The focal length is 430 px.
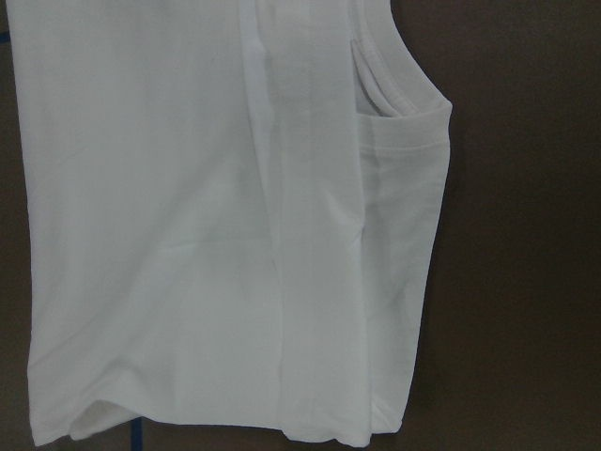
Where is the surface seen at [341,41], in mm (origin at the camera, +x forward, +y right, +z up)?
(297, 27, 125)

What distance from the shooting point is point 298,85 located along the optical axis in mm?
305

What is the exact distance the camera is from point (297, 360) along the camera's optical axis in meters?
0.296

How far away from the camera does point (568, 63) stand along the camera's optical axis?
0.262m

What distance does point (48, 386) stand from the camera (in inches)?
13.31

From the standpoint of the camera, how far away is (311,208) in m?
0.299

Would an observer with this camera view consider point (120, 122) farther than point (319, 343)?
Yes

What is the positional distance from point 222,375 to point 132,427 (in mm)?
89

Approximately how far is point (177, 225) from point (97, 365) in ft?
0.405

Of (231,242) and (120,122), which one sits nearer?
(231,242)

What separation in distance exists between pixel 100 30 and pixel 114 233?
0.566 feet

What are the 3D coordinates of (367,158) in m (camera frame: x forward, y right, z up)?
(0.288, 0.044, 0.044)

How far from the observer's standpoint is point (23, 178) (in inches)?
14.98

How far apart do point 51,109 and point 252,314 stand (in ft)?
0.821

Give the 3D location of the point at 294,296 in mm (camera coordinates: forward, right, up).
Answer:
(300, -5, -50)

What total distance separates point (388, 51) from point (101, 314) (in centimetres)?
28.4

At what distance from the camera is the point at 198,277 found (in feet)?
1.056

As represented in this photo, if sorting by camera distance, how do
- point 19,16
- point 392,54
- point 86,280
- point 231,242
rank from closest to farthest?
point 392,54 < point 231,242 < point 86,280 < point 19,16

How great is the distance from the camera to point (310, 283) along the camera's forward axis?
0.297 metres

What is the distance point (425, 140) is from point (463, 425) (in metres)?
0.179

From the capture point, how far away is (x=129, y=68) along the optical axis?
1.149 feet

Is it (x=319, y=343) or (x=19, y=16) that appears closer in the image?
(x=319, y=343)

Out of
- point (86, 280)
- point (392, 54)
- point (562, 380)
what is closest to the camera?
point (562, 380)
